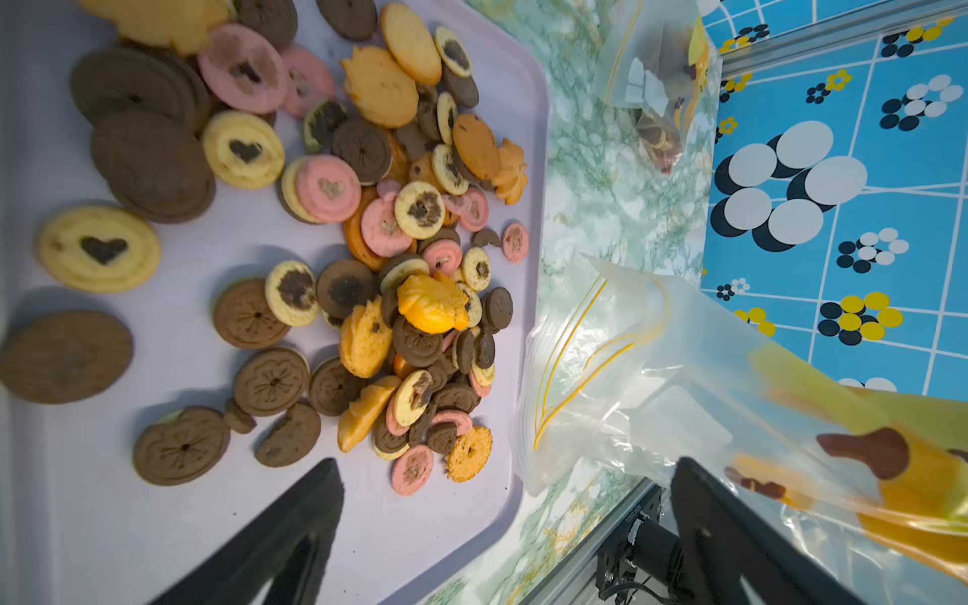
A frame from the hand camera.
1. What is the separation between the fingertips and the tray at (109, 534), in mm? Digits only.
173
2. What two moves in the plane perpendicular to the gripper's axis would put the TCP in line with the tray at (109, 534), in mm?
left 161, down 61
